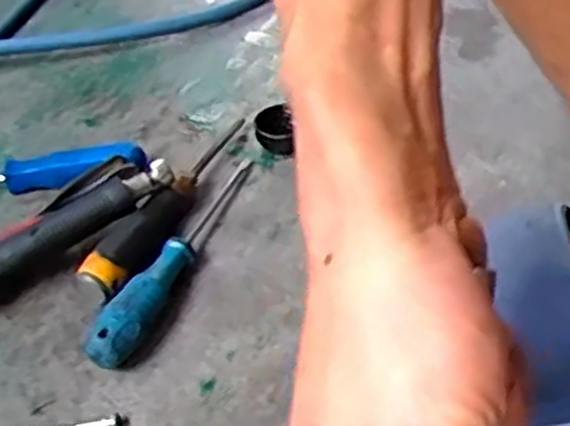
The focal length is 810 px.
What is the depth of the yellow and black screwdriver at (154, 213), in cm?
54.5
